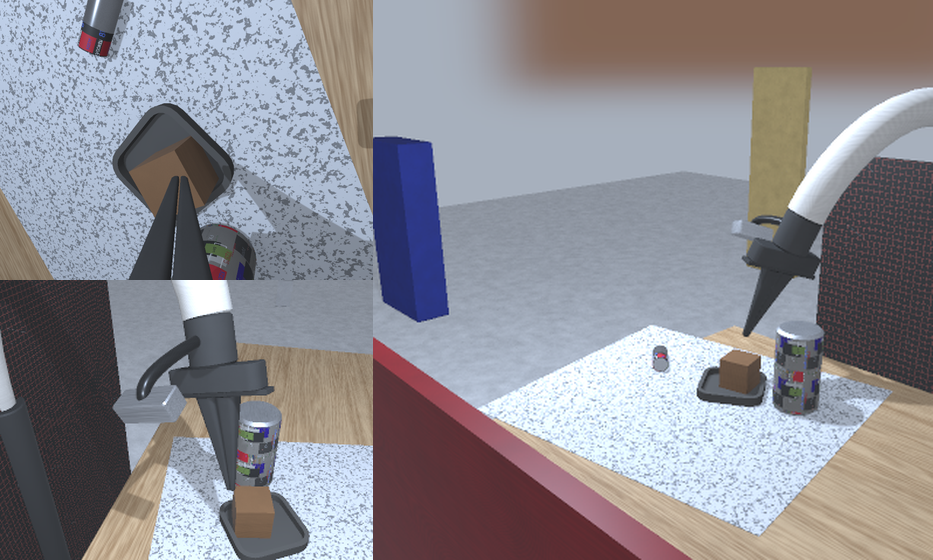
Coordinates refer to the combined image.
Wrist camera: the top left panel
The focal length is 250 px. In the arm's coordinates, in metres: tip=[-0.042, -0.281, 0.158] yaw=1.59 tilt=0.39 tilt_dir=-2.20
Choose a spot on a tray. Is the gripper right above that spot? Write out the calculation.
Tray: pixel (163, 137)
Going straight down, the gripper lands at: (205, 149)
Offset right in the image ≈ -0.044 m
Offset up in the image ≈ 0.004 m
Image right, in the arm's axes = (cos(yaw), sin(yaw)) = (cos(1.59), sin(1.59)) = (-0.019, 1.000)
Image up, in the arm's axes = (-sin(yaw), cos(yaw)) = (-1.000, -0.019)
Move = offset right × image right + offset up × image up = -0.044 × (-0.019, 1.000) + 0.004 × (-1.000, -0.019) = (-0.003, -0.044) m
New position = tip + move = (-0.042, -0.281) + (-0.003, -0.044) = (-0.045, -0.325) m
Distance to move = √((-0.003)² + (-0.044)²) = 0.044 m
Lined up (within 0.02 m)? 0.044 ≥ 0.02, so no
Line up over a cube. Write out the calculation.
Cube: pixel (171, 166)
Going straight down, the gripper lands at: (205, 149)
Offset right in the image ≈ -0.015 m
Offset up in the image ≈ -0.003 m
Image right, in the arm's axes = (cos(yaw), sin(yaw)) = (cos(1.59), sin(1.59)) = (-0.019, 1.000)
Image up, in the arm's axes = (-sin(yaw), cos(yaw)) = (-1.000, -0.019)
Move = offset right × image right + offset up × image up = -0.015 × (-0.019, 1.000) + (-0.003) × (-1.000, -0.019) = (0.003, -0.015) m
New position = tip + move = (-0.042, -0.281) + (0.003, -0.015) = (-0.039, -0.296) m
Distance to move = √(0.003² + (-0.015)²) = 0.015 m
Lined up already (within 0.02 m)? 0.015 < 0.02, so yes
